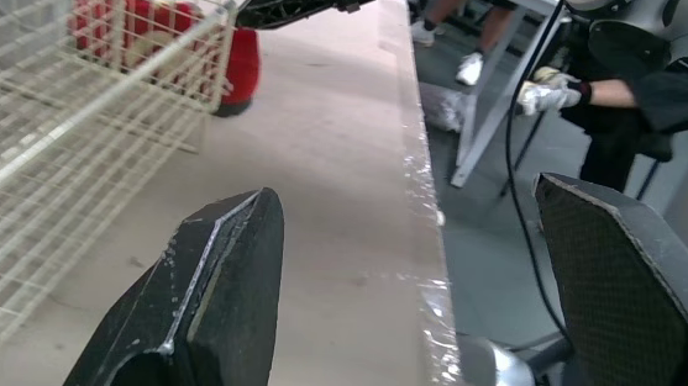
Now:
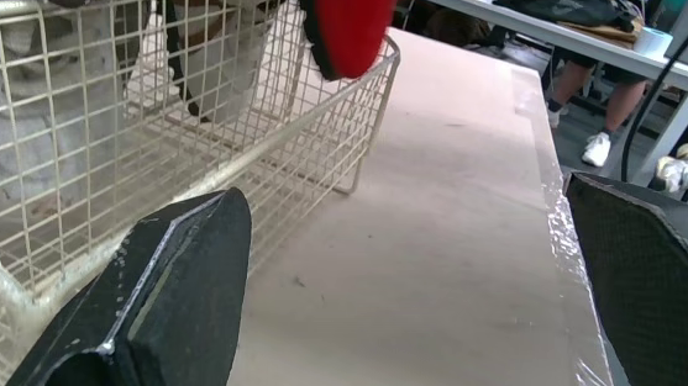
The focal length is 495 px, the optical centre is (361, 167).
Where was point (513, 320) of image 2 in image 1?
[363, 273]
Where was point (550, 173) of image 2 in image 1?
[411, 113]
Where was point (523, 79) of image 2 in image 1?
[389, 9]
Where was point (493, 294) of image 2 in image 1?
[345, 248]
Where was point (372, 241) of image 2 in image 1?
hidden
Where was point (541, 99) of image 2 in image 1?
[408, 30]
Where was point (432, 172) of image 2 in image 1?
[290, 119]
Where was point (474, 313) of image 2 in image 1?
[326, 272]
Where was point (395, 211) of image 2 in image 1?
[248, 168]
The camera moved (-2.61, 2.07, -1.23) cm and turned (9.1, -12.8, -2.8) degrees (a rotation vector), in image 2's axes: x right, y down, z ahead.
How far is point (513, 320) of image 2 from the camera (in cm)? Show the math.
Match in image 1: (363, 273)
Lens distortion: small
Corrected for the turn = (363, 273) rotated by (-9.1, 12.8, 2.8) degrees = (471, 366)
Disparity in y = 366 − 320 = 46 px
Pixels from centre = 366 − 167 = 199 px
Depth = (focal length × move down − pixels from centre × move ahead) / disparity = (495 × 2.07 − 199 × (-1.23)) / 46 = (1024.65 − (-244.77)) / 46 = 1269.42 / 46 = 27.6 cm
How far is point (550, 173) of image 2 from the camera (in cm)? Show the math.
Match in image 1: (411, 113)
Lens distortion: small
Corrected for the turn = (411, 113) rotated by (-9.1, 12.8, 2.8) degrees = (528, 197)
Disparity in y = 197 − 173 = 24 px
Pixels from centre = 197 − 167 = 30 px
Depth = (focal length × move down − pixels from centre × move ahead) / disparity = (495 × 2.07 − 30 × (-1.23)) / 24 = (1024.65 − (-36.9)) / 24 = 1061.55 / 24 = 44.2 cm
